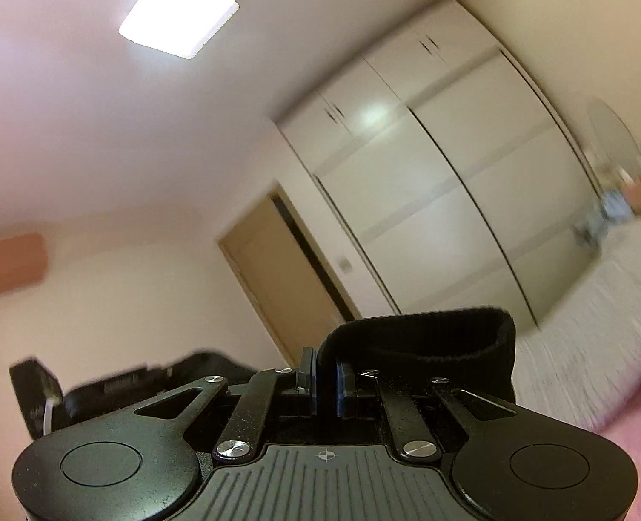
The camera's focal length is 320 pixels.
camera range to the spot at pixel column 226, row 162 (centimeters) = 238.2
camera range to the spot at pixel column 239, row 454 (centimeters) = 5.5
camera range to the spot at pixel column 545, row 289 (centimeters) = 180.6
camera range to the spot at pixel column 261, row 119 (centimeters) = 222.8
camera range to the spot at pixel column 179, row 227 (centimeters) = 243.7
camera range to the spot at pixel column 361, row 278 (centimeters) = 227.6
